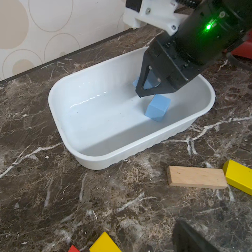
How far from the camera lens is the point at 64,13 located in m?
0.399

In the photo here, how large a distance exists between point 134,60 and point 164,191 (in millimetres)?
229

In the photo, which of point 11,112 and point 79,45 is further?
point 79,45

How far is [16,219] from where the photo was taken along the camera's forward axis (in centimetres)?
22.5

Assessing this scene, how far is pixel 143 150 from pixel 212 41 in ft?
0.530

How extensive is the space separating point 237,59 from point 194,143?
24.8cm

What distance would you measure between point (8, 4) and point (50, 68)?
0.142 m

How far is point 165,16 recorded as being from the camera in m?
0.248

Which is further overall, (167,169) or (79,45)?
(79,45)

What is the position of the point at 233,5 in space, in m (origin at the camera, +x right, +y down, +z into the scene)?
(0.095, -0.104, 0.192)

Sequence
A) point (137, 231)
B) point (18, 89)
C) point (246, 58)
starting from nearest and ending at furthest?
point (137, 231) < point (18, 89) < point (246, 58)

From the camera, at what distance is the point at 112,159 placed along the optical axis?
252 millimetres

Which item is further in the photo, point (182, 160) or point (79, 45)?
point (79, 45)

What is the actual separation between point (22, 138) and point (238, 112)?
0.400m

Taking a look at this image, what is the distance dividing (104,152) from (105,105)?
0.097m

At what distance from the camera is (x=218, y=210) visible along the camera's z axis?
277 millimetres

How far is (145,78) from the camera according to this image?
0.295 meters

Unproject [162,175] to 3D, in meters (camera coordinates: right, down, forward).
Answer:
(0.053, 0.072, 0.293)

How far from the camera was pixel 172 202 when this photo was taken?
272mm

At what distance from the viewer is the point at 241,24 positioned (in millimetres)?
199

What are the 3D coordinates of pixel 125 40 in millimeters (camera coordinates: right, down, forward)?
(-7, -209, 478)

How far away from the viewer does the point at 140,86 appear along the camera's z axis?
307 millimetres

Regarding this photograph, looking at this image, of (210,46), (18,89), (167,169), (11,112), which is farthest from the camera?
(18,89)
